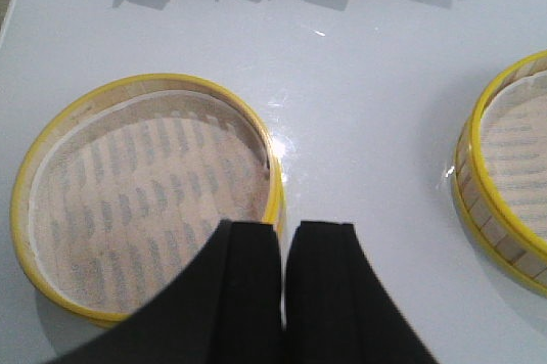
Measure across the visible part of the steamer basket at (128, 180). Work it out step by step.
Physical size ≈ 21.8 cm
Edge pixels: (18, 255), (259, 119)
Size in the image = √((259 − 18)² + (255 − 119)²) = 277 px
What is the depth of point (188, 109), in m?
0.49
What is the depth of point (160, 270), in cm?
42.0
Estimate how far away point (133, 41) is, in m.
0.57
